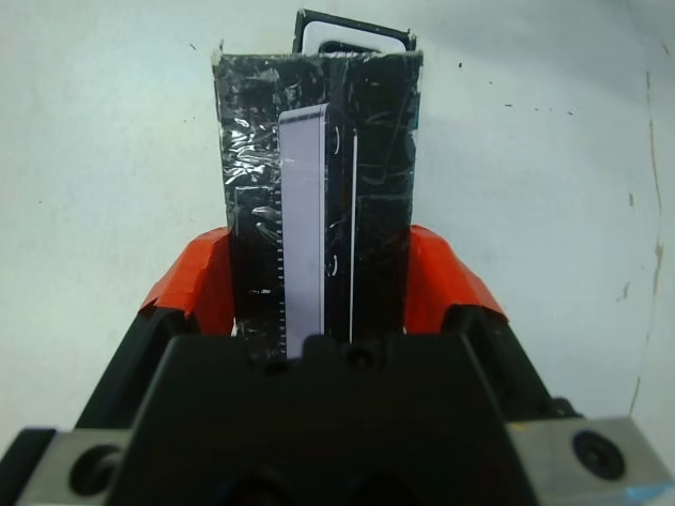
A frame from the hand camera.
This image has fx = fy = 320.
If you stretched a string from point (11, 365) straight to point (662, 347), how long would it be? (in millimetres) approximately 344 millimetres
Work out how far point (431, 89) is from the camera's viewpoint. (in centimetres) approximately 18.1 centimetres
